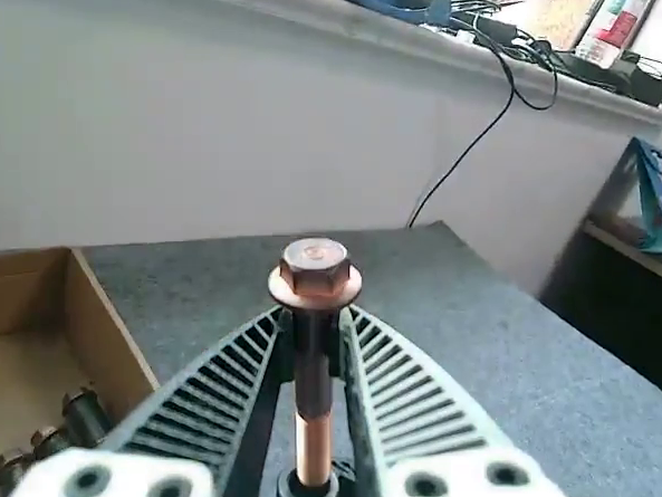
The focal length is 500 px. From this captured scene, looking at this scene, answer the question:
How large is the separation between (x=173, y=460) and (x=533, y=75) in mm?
675

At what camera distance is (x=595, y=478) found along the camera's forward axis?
39.9cm

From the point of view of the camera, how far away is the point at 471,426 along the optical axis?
8.2 centimetres

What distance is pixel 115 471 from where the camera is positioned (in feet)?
0.23

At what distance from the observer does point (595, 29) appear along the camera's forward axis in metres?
0.78

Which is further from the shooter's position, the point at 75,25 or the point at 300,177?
the point at 300,177

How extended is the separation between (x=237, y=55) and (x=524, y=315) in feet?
1.40

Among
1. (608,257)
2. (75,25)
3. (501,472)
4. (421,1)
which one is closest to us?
(501,472)

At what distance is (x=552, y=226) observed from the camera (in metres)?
0.98

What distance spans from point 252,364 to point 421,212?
62.2 centimetres

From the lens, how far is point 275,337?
109mm

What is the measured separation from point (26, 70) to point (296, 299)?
12.89 inches

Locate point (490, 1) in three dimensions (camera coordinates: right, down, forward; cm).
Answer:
(19.7, -30.4, 62.0)

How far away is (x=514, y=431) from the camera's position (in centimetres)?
41.6

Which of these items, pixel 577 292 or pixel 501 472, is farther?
pixel 577 292

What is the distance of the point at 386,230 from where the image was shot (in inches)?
26.87

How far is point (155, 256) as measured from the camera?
45.3 centimetres

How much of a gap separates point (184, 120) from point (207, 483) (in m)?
0.40

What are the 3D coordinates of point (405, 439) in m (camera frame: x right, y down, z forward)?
(0.012, 0.030, 0.080)

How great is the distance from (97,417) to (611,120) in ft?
3.00

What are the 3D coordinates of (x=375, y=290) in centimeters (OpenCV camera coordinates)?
(4.8, 4.5, 53.6)

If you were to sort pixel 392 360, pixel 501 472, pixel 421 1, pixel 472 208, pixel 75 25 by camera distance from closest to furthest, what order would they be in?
pixel 501 472, pixel 392 360, pixel 75 25, pixel 421 1, pixel 472 208

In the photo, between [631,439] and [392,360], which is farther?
[631,439]
